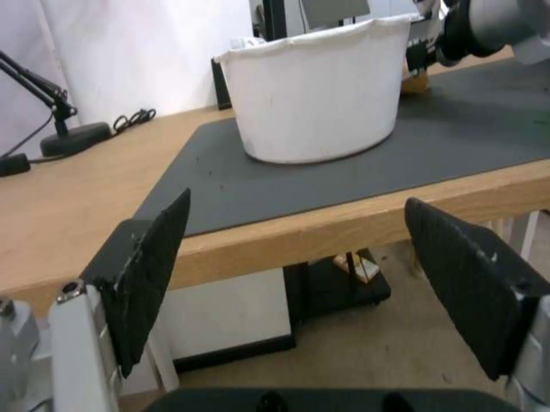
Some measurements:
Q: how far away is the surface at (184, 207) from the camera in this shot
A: The camera is 13cm from the surface at (184, 207).
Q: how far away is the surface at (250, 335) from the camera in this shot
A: The camera is 112cm from the surface at (250, 335).
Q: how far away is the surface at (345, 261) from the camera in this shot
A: The camera is 133cm from the surface at (345, 261).
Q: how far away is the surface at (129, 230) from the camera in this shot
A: The camera is 10cm from the surface at (129, 230).
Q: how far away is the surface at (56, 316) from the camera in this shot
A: The camera is 7cm from the surface at (56, 316).
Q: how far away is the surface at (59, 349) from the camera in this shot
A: The camera is 6cm from the surface at (59, 349).
